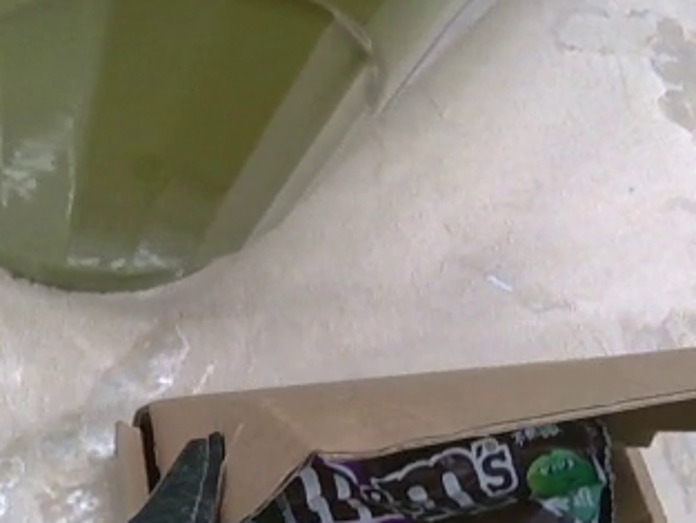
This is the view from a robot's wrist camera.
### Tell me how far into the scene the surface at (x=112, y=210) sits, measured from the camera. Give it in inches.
6.8 inches.

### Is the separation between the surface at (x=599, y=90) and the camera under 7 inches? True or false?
False.

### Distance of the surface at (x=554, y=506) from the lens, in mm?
193 millimeters.

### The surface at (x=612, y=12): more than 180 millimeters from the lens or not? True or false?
True.

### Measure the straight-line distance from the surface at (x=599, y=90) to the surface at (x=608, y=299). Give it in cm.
9.1 centimeters.

